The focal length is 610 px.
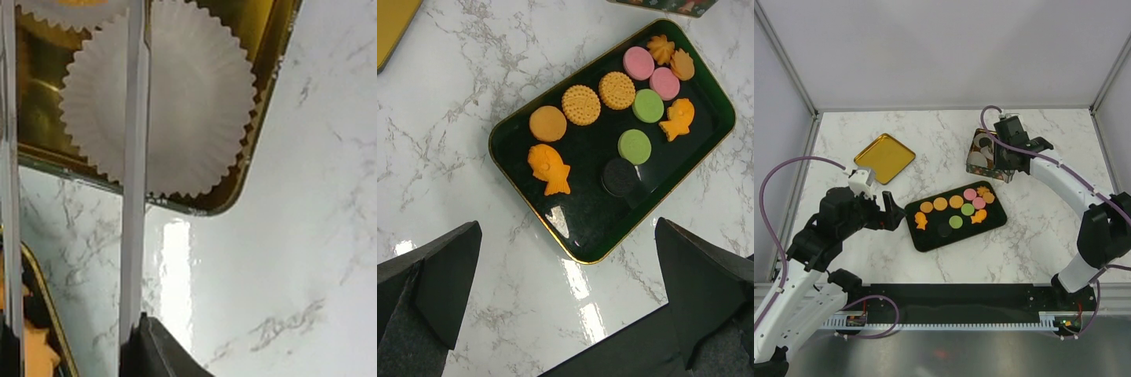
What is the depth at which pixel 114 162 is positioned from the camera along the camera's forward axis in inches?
9.68

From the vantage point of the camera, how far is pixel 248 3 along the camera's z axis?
0.254 metres

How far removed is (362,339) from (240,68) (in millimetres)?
143

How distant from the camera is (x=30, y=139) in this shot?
0.248 m

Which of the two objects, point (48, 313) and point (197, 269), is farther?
point (197, 269)

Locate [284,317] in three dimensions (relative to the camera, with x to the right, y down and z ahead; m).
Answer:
(0.045, 0.061, 0.292)

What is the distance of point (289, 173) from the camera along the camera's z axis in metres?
0.287

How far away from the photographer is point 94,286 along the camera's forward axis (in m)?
0.278

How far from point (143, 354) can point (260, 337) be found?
6.80 inches

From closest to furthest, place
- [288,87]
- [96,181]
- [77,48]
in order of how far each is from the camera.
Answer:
1. [96,181]
2. [77,48]
3. [288,87]

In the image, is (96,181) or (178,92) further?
(178,92)

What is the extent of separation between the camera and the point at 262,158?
28.5 cm

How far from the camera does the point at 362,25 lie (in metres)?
0.286

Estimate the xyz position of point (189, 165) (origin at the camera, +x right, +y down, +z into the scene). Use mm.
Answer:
(0, -9, 249)

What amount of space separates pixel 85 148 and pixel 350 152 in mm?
122

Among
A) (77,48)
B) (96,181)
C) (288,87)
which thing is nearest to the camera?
(96,181)

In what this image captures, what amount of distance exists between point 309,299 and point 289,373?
37 millimetres

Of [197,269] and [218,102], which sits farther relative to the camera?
[197,269]

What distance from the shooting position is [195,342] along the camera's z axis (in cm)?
28.7

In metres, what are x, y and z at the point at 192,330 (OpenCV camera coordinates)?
(0.002, 0.067, 0.286)

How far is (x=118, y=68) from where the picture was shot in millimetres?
246

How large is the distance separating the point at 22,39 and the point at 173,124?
7.1 cm
